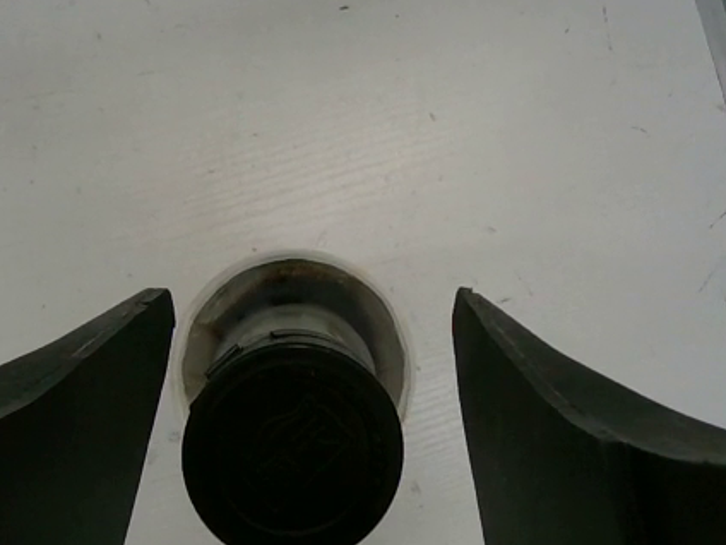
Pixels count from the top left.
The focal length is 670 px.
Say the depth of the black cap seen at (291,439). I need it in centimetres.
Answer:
The depth is 9.5 centimetres.
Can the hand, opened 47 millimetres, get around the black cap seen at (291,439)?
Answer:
Yes
